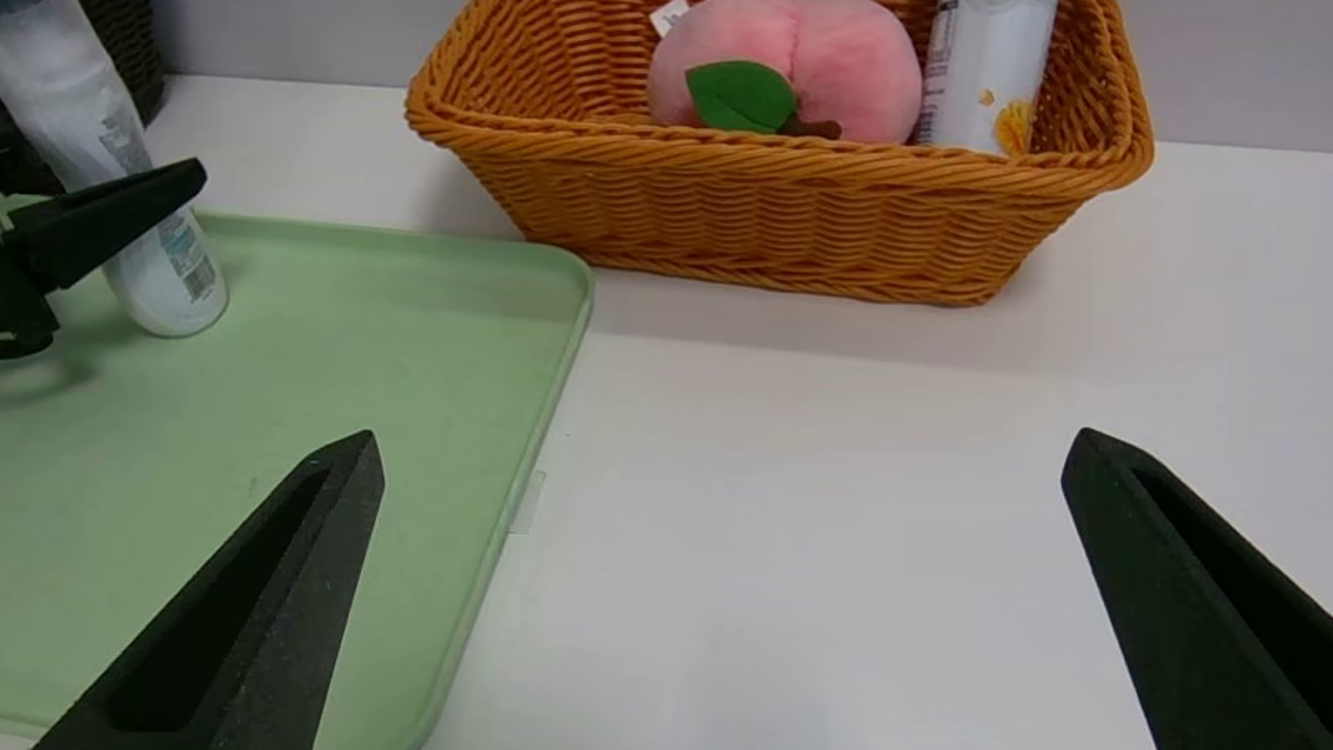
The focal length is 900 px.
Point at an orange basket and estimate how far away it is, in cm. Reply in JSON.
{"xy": [804, 214], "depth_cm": 36.4}
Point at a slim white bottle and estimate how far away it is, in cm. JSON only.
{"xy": [19, 55], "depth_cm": 29.8}
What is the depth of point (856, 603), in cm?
30.6
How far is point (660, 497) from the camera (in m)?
0.339
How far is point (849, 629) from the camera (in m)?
0.299
